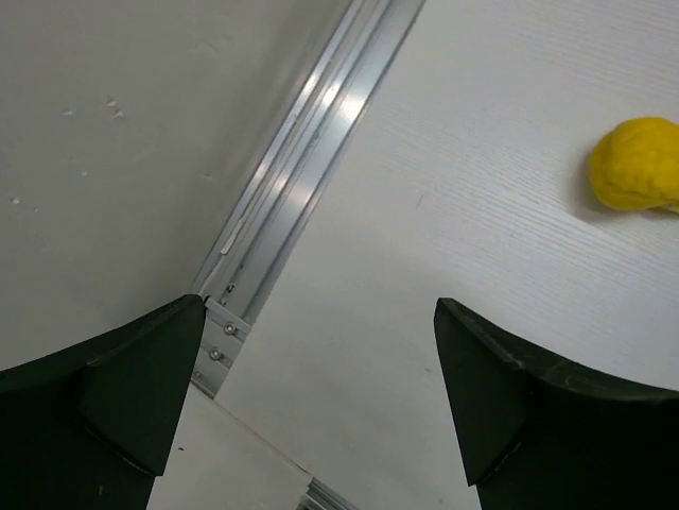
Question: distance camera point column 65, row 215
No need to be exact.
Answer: 28 centimeters

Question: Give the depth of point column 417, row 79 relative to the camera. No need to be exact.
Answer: 36 centimeters

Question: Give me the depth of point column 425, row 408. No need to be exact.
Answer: 34 centimeters

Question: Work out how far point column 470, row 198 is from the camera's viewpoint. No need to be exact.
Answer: 35 centimeters

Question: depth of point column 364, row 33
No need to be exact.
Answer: 40 centimeters

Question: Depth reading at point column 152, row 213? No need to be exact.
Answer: 35 centimeters

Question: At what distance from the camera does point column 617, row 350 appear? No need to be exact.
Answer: 31 centimeters

